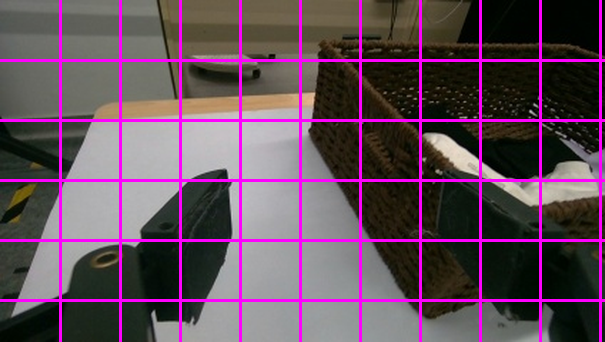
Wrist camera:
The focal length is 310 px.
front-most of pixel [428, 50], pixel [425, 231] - Pixel [425, 231]
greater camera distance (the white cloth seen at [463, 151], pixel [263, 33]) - Pixel [263, 33]
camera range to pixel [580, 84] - 42.7 centimetres
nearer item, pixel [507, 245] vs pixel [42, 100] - Pixel [507, 245]
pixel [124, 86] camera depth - 130.2 centimetres
